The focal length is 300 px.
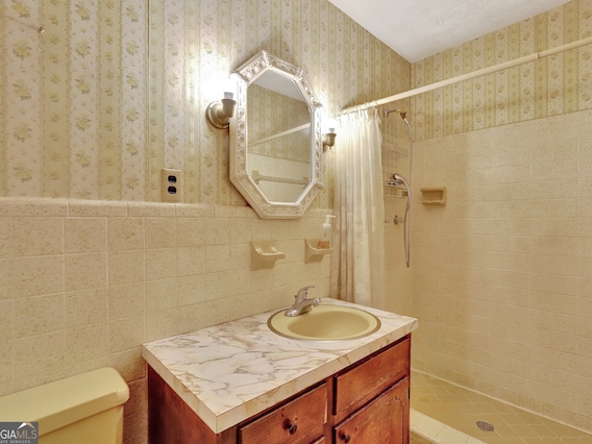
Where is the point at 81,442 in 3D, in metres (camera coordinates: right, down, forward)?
(-0.57, 0.59, 0.82)

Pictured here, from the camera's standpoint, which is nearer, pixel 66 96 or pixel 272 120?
pixel 66 96

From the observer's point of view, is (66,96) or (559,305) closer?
(66,96)

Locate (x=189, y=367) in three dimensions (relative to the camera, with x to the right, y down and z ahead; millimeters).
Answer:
(-319, 436, 906)

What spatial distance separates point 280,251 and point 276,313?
30cm

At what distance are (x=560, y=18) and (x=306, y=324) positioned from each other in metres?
2.38

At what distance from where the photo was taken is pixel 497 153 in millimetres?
2039

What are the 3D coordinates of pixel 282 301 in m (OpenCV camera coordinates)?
(-0.07, 0.41, 1.54)

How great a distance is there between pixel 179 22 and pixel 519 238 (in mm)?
2270

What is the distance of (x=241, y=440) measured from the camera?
0.74 meters

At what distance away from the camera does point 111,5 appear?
1055 millimetres

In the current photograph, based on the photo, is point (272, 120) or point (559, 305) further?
point (559, 305)

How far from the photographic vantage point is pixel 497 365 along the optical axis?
2.03 m

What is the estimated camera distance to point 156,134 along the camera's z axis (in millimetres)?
1152

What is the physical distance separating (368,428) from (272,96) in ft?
4.94

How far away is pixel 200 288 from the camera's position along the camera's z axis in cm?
125

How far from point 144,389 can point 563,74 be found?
9.04 feet

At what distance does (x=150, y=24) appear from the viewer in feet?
3.73

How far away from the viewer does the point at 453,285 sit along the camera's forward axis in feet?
7.37

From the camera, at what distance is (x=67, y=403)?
0.81 metres

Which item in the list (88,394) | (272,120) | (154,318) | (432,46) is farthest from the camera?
(432,46)

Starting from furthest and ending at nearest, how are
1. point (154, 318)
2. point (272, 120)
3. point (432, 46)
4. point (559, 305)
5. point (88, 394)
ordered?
point (432, 46) → point (559, 305) → point (272, 120) → point (154, 318) → point (88, 394)

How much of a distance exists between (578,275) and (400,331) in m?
1.38
